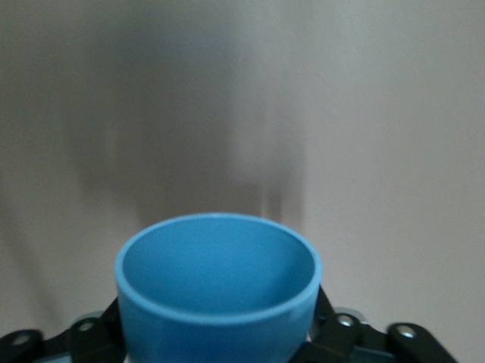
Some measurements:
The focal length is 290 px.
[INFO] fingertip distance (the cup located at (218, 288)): 13 mm
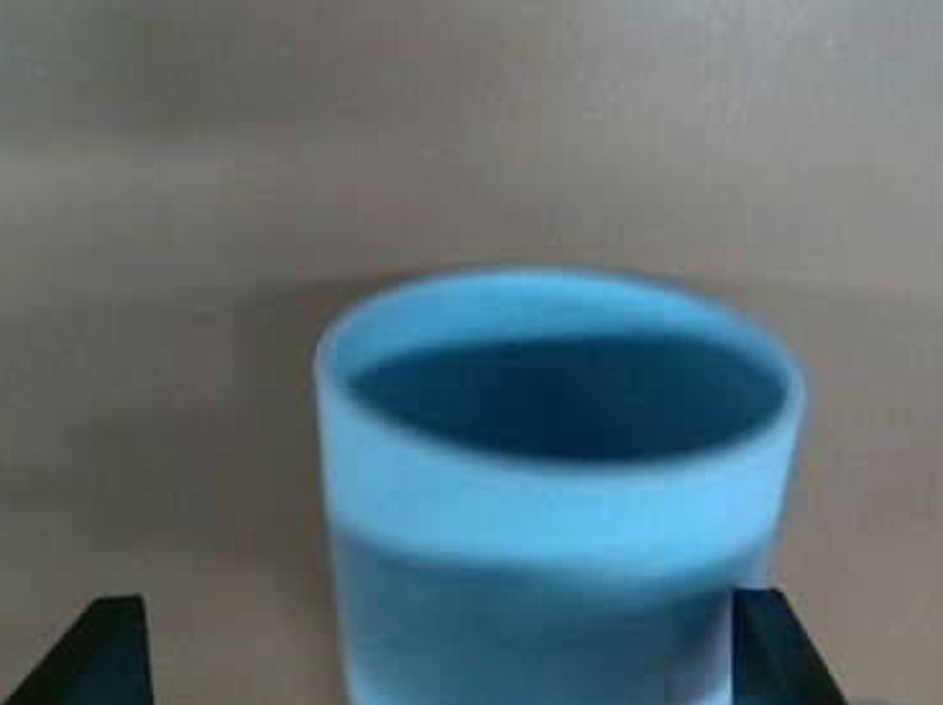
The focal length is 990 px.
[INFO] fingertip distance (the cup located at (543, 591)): 30 mm
